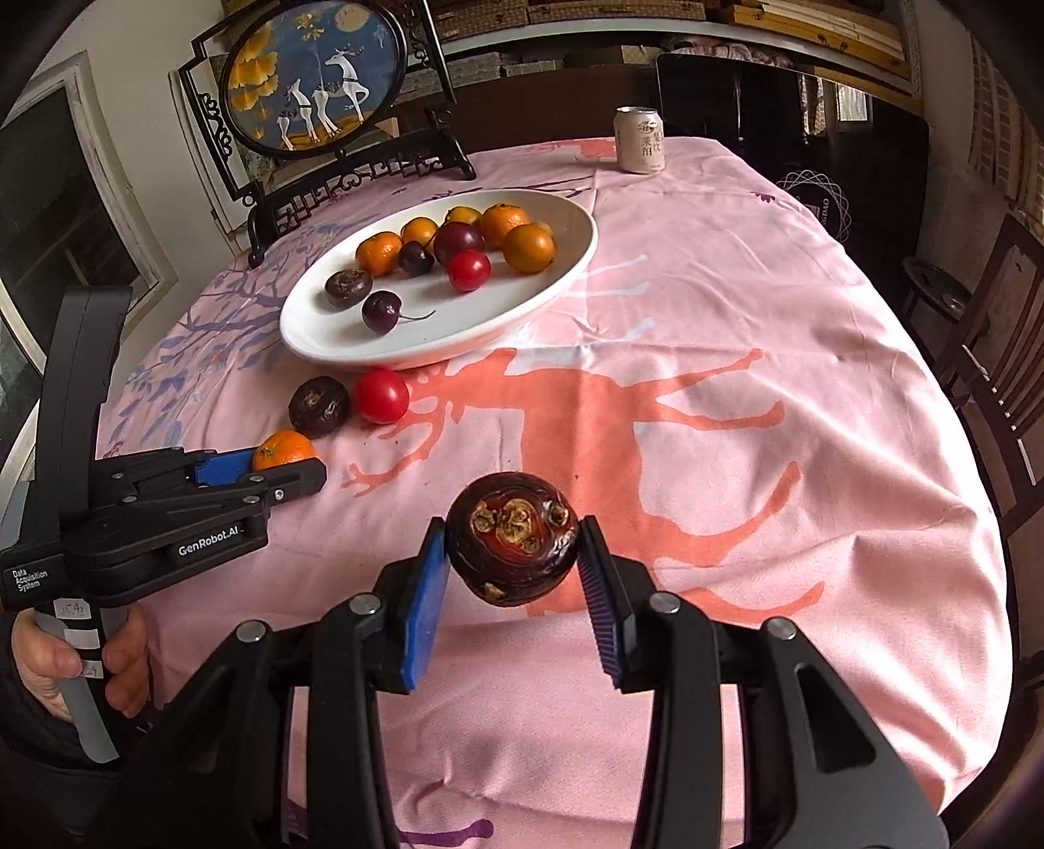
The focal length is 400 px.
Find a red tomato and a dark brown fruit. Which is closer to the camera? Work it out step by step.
Red tomato: at (382, 393), depth ≈ 20.7 cm
Dark brown fruit: at (509, 526), depth ≈ 10.9 cm
Depths: 10.9 < 20.7
Closer to the camera: dark brown fruit
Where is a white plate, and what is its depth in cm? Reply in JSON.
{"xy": [317, 331], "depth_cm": 28.1}
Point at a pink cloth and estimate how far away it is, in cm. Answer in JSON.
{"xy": [723, 393], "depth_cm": 18.7}
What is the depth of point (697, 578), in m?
0.14
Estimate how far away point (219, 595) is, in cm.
16.2
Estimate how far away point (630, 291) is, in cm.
25.4
